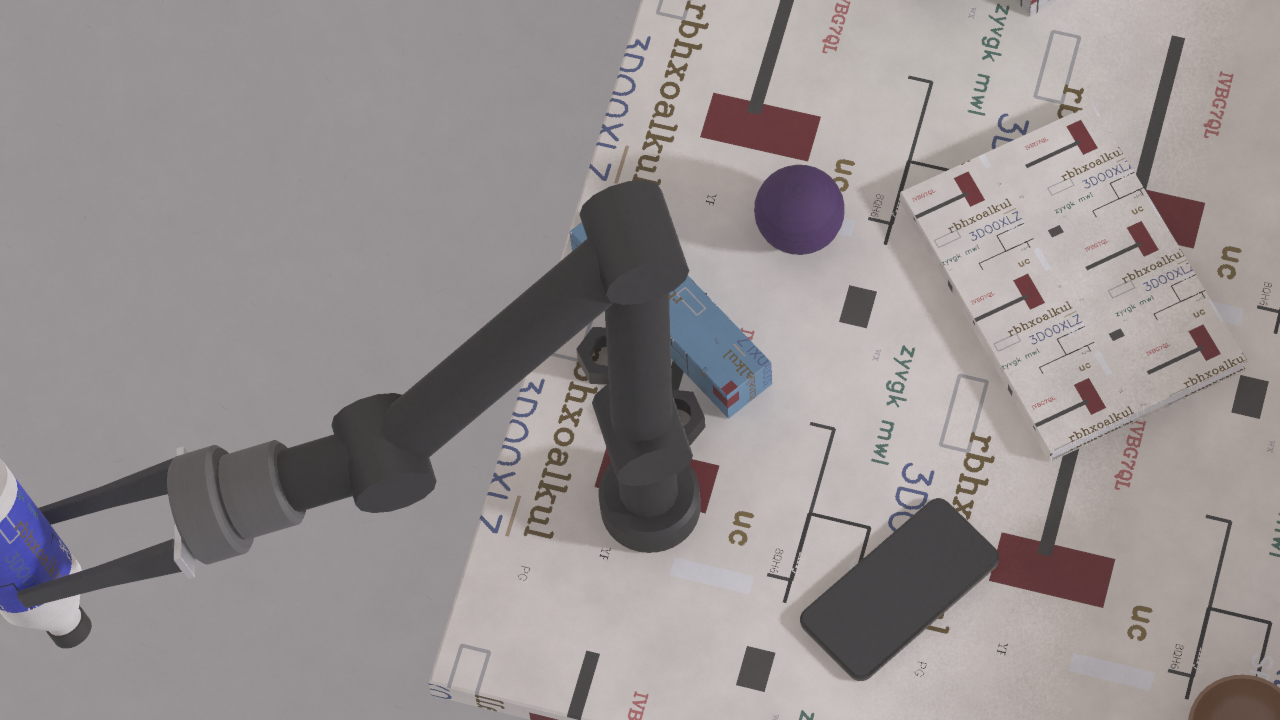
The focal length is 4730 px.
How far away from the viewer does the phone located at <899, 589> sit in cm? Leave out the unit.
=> 350
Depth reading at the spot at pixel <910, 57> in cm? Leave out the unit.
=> 369
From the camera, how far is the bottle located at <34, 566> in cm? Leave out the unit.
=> 326
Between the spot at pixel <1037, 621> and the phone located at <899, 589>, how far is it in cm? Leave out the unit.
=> 10
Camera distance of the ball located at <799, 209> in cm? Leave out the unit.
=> 357
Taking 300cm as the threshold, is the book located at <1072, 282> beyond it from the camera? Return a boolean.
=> True
